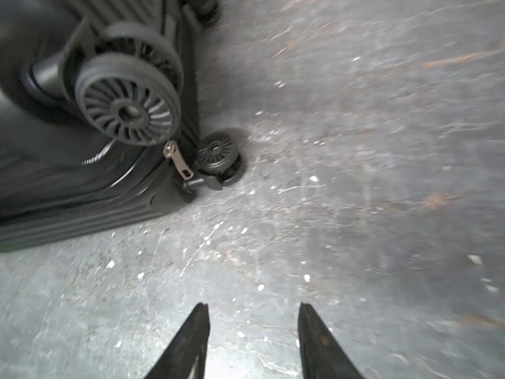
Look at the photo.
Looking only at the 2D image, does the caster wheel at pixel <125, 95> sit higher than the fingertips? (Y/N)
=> Y
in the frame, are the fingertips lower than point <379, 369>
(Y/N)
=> N
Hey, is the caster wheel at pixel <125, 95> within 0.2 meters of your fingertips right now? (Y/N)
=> Y
